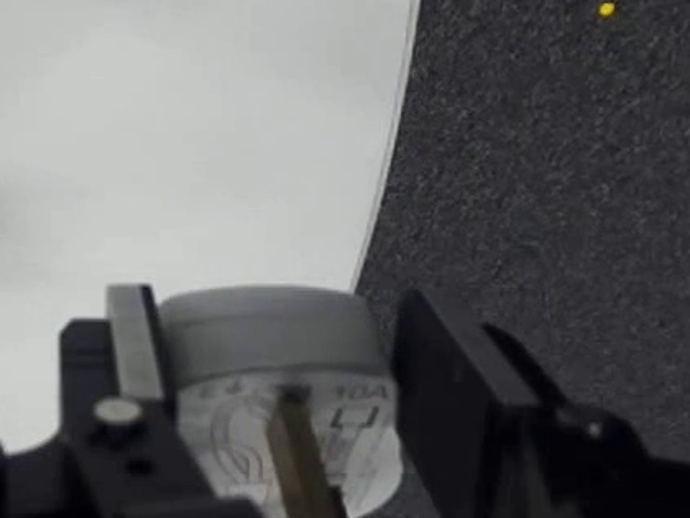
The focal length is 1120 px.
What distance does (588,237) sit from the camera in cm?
135.7

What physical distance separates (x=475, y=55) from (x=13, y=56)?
94.7 centimetres

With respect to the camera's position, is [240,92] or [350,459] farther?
[240,92]

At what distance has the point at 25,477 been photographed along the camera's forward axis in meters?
0.12

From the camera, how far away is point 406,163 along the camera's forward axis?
1226 millimetres

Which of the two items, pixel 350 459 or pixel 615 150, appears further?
pixel 615 150

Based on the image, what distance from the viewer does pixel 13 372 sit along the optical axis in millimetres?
300

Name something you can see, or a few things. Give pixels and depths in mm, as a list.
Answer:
- plug (268, 341): 158 mm

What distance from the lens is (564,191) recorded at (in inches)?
50.99

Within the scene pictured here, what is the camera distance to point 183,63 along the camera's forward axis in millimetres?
240

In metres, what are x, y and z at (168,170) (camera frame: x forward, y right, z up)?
(0.260, -0.041, 0.021)

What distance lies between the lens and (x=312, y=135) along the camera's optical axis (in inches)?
10.28

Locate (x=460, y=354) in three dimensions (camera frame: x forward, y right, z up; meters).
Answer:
(0.151, 0.014, -0.012)

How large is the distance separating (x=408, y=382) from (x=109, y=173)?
0.12 meters

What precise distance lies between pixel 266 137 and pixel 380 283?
1.09 metres

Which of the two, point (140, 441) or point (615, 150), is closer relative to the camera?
point (140, 441)

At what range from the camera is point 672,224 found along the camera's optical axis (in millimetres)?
1363

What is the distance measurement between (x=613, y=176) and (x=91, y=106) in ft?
3.62
